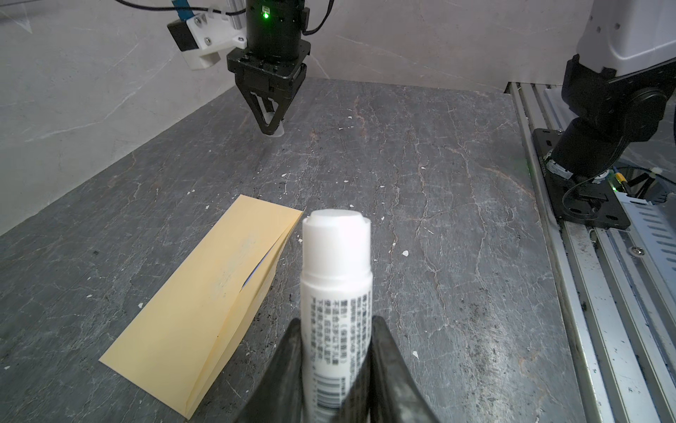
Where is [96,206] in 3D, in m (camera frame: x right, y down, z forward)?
(-0.381, 0.009, 0.373)

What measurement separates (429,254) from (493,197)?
0.14 metres

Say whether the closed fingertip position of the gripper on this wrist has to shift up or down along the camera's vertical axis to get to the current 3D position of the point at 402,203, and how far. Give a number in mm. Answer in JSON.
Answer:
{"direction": "up", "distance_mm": 46}

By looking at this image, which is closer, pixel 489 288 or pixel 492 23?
pixel 489 288

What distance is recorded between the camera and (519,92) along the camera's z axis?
1.782 ft

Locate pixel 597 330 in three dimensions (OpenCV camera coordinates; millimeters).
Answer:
(236, 111, 214)

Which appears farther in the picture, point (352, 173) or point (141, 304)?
point (352, 173)

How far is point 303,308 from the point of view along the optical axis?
0.07 metres

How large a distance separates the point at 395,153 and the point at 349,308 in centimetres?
37.1

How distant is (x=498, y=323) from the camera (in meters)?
0.22

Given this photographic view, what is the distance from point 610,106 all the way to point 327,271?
14.70 inches

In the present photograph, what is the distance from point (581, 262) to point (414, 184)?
199mm

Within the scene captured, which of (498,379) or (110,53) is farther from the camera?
(110,53)

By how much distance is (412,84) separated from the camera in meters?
0.65

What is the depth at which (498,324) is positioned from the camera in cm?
22.3

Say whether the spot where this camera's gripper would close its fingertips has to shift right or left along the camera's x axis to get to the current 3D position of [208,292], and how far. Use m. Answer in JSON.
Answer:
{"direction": "left", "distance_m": 0.143}

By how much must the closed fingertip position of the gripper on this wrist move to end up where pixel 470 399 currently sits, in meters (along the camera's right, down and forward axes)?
(0.107, 0.098, 0.094)

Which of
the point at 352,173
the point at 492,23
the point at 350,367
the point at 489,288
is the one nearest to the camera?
the point at 350,367

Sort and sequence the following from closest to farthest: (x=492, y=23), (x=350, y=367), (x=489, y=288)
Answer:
(x=350, y=367)
(x=489, y=288)
(x=492, y=23)

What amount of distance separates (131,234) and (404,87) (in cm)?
60.7

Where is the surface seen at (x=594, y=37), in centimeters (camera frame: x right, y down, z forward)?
(27.2, -16.0, 24.9)

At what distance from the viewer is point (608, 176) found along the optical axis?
319 millimetres

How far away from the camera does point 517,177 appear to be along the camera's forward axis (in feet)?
1.15

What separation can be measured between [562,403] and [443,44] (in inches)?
24.95

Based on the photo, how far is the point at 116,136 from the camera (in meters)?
0.47

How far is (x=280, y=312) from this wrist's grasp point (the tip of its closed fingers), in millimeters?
171

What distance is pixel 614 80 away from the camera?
242 millimetres
